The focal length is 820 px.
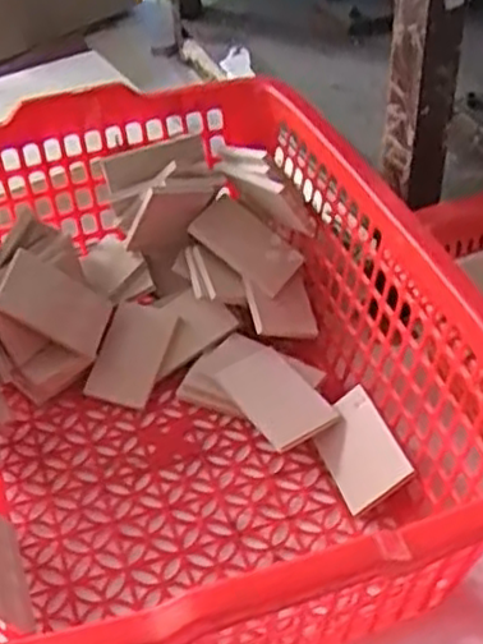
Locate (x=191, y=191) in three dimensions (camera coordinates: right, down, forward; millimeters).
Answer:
(-40, -103, 659)

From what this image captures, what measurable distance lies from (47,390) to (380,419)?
26.5 cm

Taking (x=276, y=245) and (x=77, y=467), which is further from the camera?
(x=276, y=245)

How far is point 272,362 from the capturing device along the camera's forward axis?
2.127 feet

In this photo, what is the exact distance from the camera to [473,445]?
0.494 meters

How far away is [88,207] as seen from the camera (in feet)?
2.357

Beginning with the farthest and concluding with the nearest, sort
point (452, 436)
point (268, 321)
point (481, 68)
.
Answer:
point (481, 68), point (268, 321), point (452, 436)

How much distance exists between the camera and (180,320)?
68.1cm

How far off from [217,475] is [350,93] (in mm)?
489

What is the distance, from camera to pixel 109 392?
0.662 metres

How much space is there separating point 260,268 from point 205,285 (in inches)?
1.88

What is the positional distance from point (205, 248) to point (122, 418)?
0.153 m

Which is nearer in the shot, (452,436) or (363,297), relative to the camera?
(452,436)

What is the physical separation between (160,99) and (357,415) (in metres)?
0.309

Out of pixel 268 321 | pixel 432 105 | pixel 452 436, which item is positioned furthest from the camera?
pixel 268 321

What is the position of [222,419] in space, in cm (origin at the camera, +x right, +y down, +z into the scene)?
(-1.5, 7.7, 64.6)

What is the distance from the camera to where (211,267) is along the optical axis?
0.672 metres

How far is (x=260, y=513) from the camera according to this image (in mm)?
580

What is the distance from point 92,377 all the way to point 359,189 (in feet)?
0.846

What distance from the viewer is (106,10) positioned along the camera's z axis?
115.5cm

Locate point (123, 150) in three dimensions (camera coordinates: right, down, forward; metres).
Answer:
(-0.101, -0.145, 0.704)

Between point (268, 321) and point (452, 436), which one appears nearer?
point (452, 436)

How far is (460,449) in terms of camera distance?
508mm
